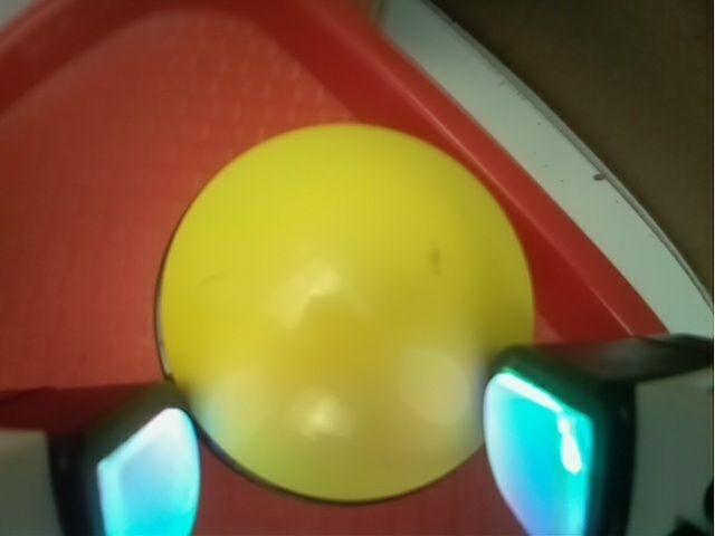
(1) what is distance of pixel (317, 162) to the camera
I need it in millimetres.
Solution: 68 millimetres.
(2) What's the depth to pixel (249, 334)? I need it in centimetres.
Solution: 6 centimetres or so.
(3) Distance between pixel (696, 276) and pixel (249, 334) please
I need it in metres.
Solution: Approximately 0.16 metres.
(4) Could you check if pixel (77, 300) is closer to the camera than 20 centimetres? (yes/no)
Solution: yes
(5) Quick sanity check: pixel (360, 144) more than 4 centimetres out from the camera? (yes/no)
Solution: yes
